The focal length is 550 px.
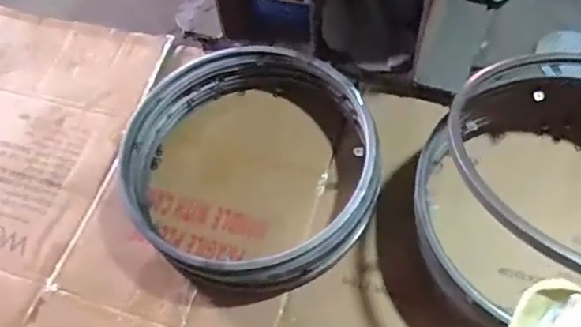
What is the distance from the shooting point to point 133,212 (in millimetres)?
828

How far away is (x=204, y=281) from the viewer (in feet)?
2.720

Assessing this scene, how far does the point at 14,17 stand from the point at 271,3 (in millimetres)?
553

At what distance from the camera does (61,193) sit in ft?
3.163

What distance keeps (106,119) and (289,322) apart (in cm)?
51.0

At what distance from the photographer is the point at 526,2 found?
1118 mm

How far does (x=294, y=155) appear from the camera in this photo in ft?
3.513

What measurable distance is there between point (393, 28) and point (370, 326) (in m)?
0.512

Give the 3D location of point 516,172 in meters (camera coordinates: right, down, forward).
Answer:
(0.409, 0.016, 0.997)

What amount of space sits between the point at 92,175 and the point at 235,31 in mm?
377

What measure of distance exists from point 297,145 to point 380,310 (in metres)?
0.377

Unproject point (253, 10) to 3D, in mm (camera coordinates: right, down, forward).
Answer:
(-69, -287, 1037)

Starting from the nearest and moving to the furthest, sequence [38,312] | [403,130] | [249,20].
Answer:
[38,312] < [403,130] < [249,20]

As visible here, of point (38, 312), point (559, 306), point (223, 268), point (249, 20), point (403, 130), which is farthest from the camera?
point (249, 20)

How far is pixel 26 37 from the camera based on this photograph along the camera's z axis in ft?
3.687

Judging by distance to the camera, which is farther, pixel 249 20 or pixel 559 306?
pixel 249 20

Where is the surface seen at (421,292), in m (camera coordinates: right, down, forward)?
(0.206, 0.202, 0.865)

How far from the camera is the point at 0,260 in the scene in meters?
0.947

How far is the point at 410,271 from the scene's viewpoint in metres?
0.872

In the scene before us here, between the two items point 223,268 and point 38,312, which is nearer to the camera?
point 223,268

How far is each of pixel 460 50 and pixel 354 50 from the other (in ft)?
0.762

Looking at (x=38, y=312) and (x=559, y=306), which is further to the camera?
(x=38, y=312)

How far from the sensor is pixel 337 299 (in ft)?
2.691
